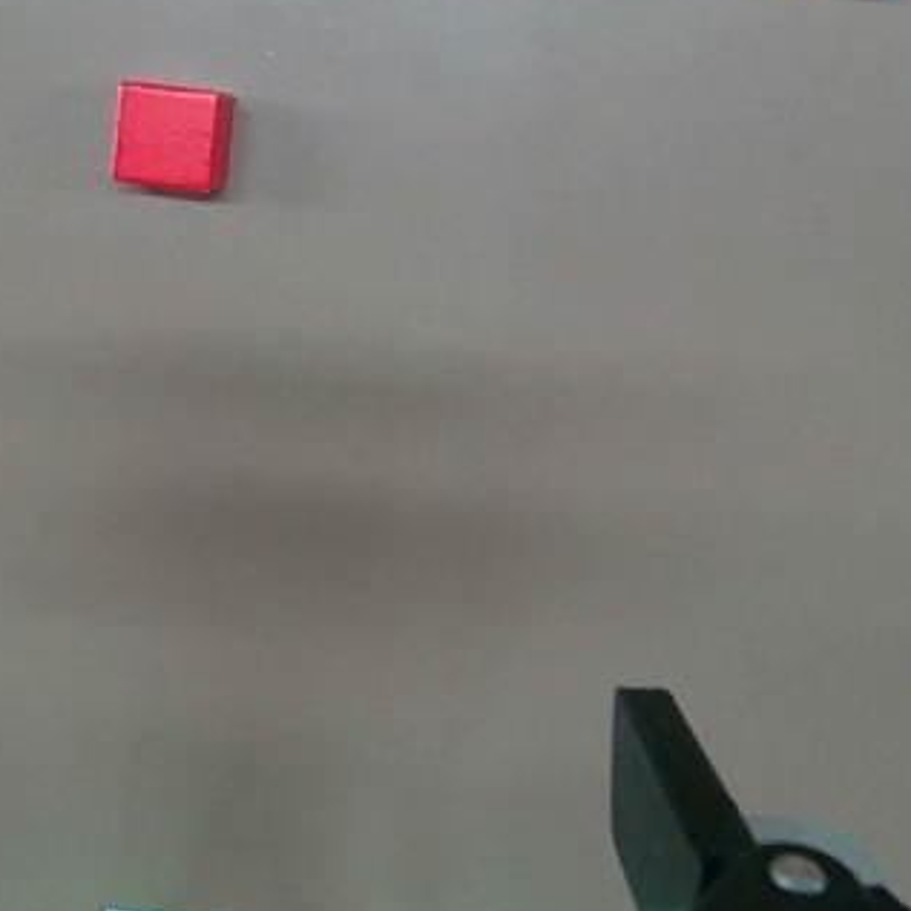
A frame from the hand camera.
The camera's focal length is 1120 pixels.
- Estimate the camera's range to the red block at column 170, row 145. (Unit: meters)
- 0.542 m
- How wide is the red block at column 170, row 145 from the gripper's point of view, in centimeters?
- 5.4 cm
